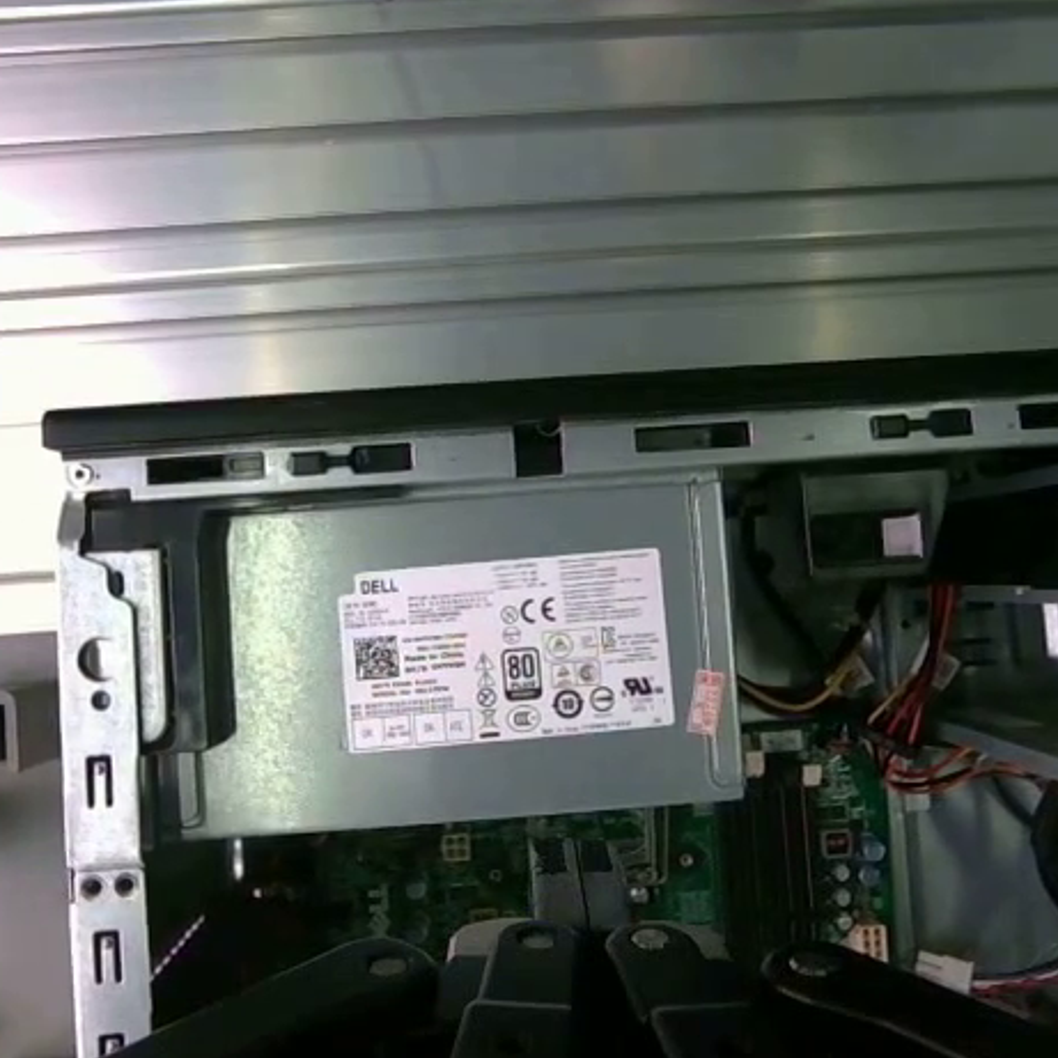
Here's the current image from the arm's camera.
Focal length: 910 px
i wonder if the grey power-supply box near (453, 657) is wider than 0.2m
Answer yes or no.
no
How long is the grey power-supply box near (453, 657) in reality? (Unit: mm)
~118mm
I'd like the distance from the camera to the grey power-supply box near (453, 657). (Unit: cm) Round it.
~22cm
